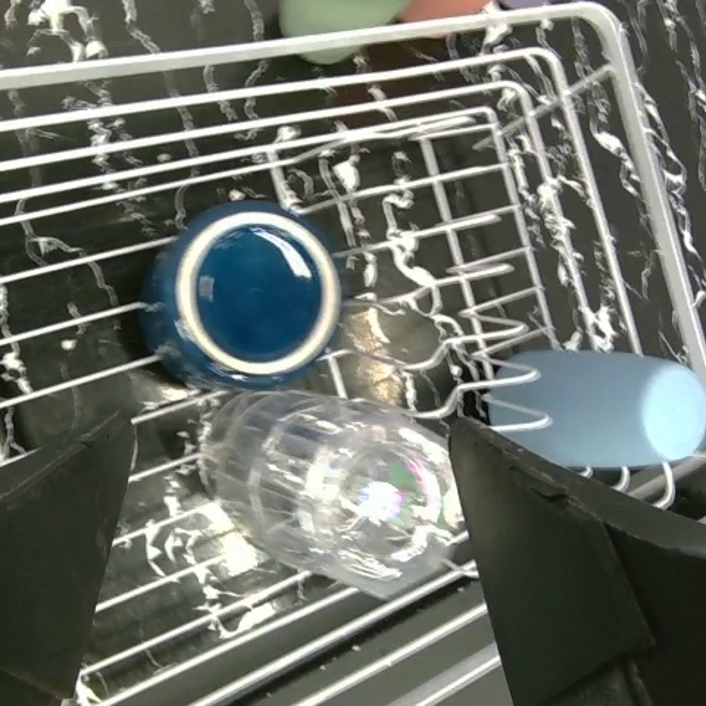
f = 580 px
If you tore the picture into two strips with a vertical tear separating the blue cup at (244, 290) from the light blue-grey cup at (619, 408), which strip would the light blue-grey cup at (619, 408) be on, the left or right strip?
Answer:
Right
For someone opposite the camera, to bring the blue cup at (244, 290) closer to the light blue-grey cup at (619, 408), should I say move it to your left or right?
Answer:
Left
